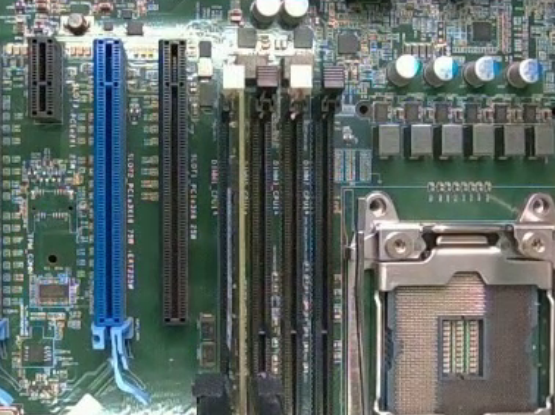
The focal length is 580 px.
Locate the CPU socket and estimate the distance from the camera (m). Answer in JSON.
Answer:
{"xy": [460, 332], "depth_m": 0.201}

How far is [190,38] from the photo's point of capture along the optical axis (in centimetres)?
18.8

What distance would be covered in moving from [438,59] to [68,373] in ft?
0.517

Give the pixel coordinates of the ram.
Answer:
[241, 222]

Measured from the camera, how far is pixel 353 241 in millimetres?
196

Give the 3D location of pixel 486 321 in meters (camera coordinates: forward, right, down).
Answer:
(0.201, 0.069, 0.038)

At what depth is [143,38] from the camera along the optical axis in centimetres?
18.5

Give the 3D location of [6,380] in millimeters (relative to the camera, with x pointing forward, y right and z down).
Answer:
(180, -88, 57)

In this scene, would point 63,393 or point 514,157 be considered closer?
point 63,393

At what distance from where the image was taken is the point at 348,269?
0.196 m

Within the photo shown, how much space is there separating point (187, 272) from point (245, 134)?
49 millimetres

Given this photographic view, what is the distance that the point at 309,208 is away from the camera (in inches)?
7.59

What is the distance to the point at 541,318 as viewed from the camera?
20.6 cm

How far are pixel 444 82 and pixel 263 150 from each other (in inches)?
2.51

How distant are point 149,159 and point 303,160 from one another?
0.050m

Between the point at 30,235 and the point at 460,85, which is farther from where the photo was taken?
the point at 460,85

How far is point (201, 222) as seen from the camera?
18.9cm

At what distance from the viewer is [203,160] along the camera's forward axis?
18.8 cm
